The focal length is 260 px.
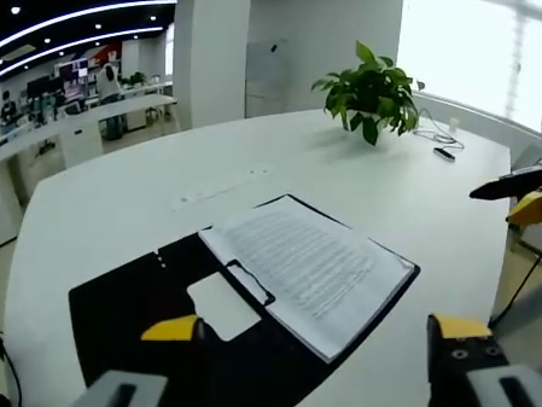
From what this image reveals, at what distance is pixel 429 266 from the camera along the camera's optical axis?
0.352 meters

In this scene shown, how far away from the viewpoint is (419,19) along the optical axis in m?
1.648

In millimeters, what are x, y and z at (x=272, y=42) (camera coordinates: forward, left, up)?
(2986, 71, 2177)

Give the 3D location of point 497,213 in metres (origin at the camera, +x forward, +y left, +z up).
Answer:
(0.474, -0.592, -0.027)

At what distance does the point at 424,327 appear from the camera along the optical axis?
0.256m

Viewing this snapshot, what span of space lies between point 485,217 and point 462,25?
7.200 ft

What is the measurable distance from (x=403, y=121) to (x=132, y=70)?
7.508 m

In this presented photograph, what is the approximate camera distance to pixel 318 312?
0.288 metres

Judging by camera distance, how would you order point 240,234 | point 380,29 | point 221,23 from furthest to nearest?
point 221,23 → point 380,29 → point 240,234

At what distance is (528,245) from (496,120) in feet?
3.886

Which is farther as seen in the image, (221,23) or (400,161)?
(221,23)

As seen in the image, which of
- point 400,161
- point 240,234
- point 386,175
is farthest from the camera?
point 400,161

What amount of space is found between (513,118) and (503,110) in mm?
119

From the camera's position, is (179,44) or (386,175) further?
(179,44)

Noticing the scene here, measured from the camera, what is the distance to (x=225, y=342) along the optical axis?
26.6 centimetres

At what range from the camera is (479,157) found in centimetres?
87.6

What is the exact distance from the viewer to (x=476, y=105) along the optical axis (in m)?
1.595

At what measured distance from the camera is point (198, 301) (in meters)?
0.317

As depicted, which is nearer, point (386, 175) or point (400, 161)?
point (386, 175)

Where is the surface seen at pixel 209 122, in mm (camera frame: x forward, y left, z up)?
(2866, 754, 945)

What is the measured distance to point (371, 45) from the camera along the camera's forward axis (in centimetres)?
211.1

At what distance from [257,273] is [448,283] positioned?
0.297 meters

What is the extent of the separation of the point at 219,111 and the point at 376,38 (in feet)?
6.413
